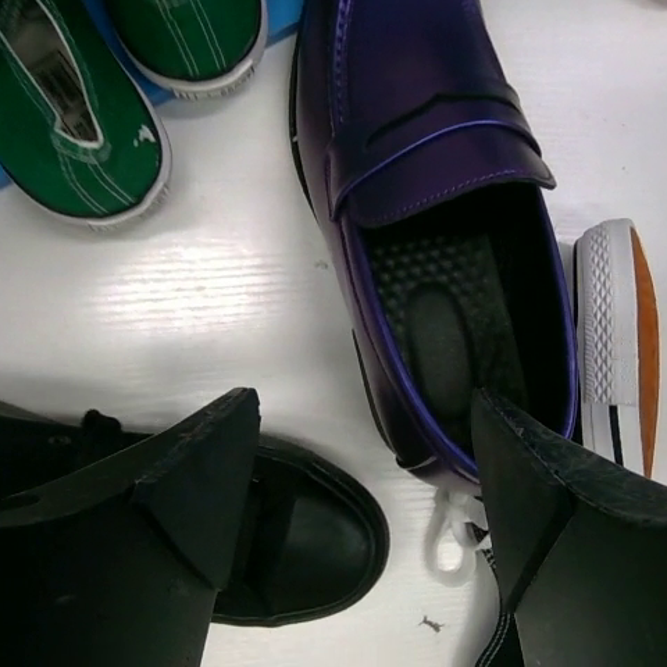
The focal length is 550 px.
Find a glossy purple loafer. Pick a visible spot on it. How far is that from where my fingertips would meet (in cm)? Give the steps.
Where the fingertips would meet: at (363, 400), depth ≈ 14.9 cm
Glossy purple loafer: at (423, 173), depth ≈ 20.4 cm
Forward = object depth - fingertip depth = 20.4 - 14.9 = 5.5 cm
Right of the fingertips ≈ 2.0 cm
Down from the fingertips ≈ -7.9 cm
Total distance = √(forward² + right² + down²) = √(5.5² + 2.0² + (-7.9)²) = 9.8 cm
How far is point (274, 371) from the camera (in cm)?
28.2
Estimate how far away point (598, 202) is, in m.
0.305
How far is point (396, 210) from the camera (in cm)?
20.5
